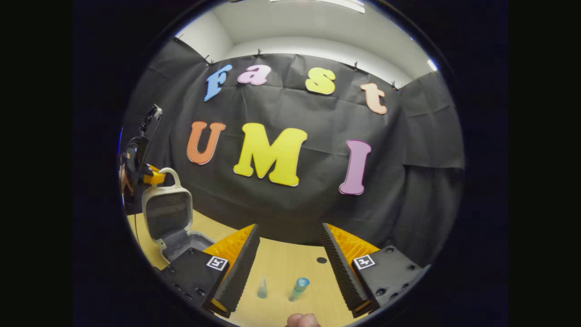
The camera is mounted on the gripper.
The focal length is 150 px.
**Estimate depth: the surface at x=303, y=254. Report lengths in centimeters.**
That's 59.9 centimeters.

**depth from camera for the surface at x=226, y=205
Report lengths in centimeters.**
72.2 centimeters or so.

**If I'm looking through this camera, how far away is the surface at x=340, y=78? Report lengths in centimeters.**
The camera is 79.3 centimeters from the surface at x=340, y=78.

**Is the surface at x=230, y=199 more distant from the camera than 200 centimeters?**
No.

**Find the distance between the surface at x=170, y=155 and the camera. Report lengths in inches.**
I'd estimate 33.0 inches.

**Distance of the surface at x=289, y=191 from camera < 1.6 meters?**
Yes.

